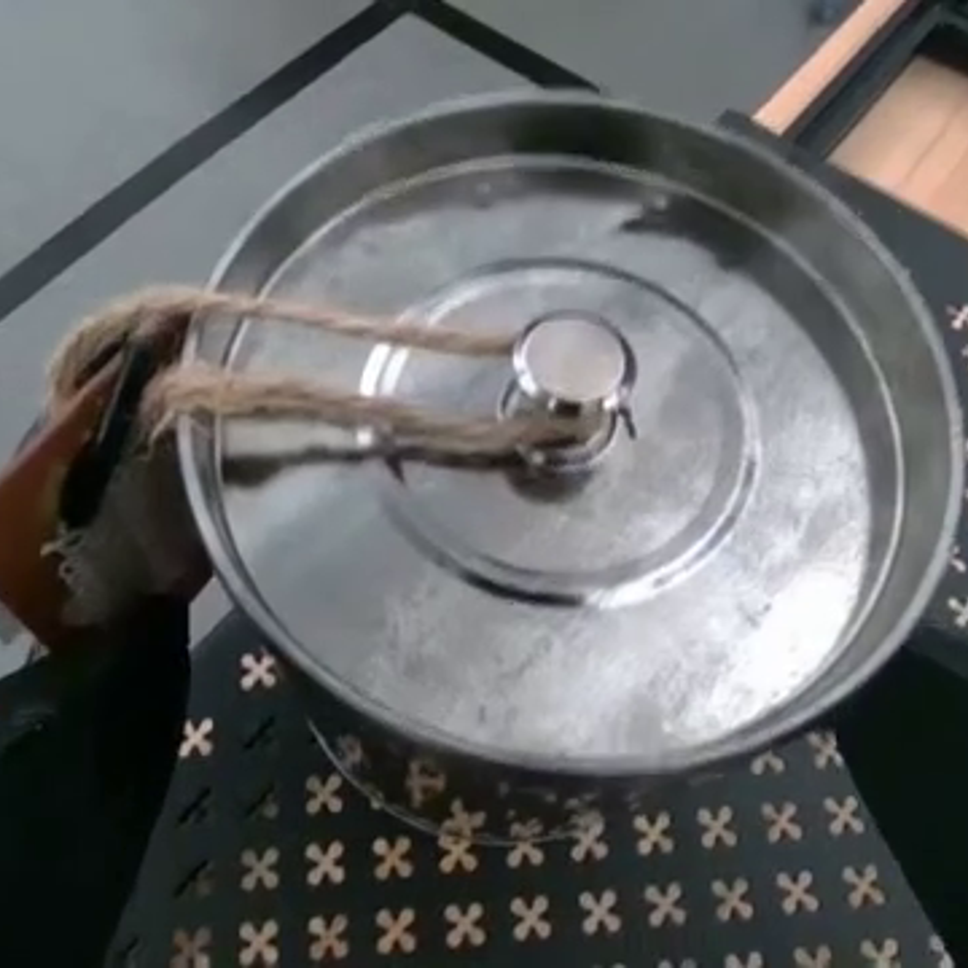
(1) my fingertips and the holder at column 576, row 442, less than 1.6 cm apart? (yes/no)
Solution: No
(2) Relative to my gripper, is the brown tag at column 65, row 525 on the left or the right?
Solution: Left
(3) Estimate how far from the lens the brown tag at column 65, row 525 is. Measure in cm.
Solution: 9.1 cm
